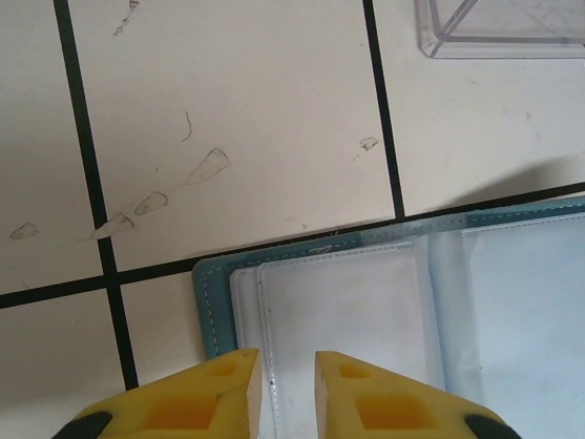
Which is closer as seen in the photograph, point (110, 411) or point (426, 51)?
point (110, 411)

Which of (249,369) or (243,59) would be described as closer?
(249,369)

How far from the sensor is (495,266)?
0.475ft

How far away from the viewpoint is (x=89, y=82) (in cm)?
12.2

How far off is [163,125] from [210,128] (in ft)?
0.05

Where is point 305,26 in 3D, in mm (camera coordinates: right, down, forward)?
(4, -66, 141)

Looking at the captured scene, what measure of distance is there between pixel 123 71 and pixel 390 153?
9.3cm

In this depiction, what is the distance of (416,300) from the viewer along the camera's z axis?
0.14 metres

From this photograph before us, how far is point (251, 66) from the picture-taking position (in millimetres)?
136

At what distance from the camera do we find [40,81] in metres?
0.12

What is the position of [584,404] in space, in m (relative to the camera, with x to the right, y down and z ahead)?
(0.106, 0.067, 0.152)

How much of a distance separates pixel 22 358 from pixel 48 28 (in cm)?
9.6

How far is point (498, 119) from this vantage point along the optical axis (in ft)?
0.54

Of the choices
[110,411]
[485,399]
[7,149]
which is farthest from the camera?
[485,399]

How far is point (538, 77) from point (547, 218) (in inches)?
2.54

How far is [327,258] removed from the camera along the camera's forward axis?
13.6 cm

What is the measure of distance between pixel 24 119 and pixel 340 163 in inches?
3.88

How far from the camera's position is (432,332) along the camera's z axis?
0.473ft

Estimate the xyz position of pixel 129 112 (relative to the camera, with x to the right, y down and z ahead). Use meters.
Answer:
(-0.050, -0.033, 0.125)

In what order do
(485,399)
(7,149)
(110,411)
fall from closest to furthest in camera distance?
(110,411) → (7,149) → (485,399)

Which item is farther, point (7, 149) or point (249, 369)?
point (7, 149)

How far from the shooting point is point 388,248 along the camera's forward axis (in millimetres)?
140

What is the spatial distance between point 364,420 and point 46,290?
9.8 cm
